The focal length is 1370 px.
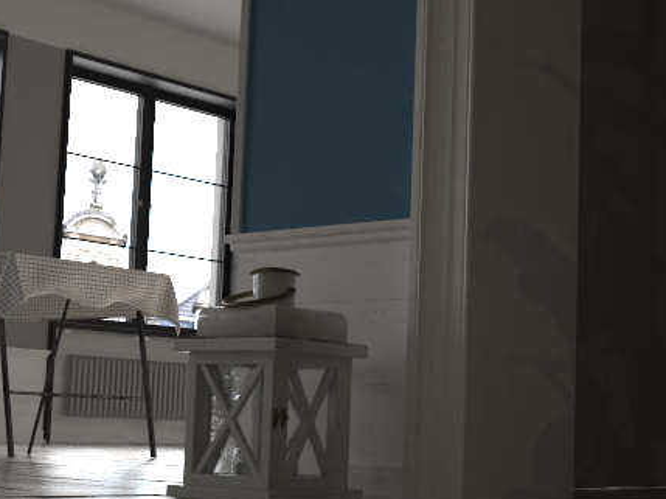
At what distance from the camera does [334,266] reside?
10.0 ft

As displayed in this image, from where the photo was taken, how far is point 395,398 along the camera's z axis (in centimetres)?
290

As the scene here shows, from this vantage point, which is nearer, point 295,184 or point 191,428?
point 191,428

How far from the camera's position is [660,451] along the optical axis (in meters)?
4.24

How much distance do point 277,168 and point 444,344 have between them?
0.68 metres

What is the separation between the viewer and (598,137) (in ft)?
13.3

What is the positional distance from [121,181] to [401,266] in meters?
47.5

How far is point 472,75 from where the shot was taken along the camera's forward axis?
9.29ft

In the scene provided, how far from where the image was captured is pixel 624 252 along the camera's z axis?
4140 mm

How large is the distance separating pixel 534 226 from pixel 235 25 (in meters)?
7.24

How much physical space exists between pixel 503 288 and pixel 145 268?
7.36m

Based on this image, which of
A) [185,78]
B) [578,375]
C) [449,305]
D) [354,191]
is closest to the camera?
[449,305]

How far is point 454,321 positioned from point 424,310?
0.24 ft

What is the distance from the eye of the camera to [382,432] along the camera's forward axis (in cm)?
291

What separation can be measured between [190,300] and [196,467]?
49.3m

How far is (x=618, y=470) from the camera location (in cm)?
404

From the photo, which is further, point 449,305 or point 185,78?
point 185,78

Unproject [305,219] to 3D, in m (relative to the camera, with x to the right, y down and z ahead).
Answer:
(-0.06, -0.07, 3.14)

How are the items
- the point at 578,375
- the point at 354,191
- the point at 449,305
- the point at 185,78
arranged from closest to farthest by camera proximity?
the point at 449,305 < the point at 354,191 < the point at 578,375 < the point at 185,78

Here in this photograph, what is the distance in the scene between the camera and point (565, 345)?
3.04m

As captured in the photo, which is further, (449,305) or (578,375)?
(578,375)

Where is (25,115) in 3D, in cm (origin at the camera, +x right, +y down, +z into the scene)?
(-200, -87, 910)

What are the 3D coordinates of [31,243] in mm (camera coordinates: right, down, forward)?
(-1961, -40, 9080)
